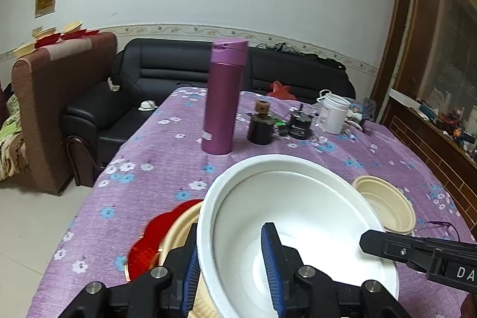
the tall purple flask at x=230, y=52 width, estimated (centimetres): 6.0
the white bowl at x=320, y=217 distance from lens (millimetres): 175
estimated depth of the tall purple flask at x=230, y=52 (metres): 0.343
